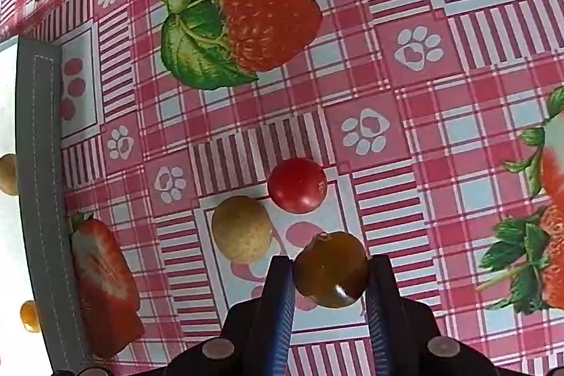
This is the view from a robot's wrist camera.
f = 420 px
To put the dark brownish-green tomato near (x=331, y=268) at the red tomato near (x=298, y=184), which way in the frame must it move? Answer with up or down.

up

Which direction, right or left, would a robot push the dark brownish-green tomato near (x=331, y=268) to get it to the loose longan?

left

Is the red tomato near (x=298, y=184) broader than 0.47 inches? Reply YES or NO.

YES

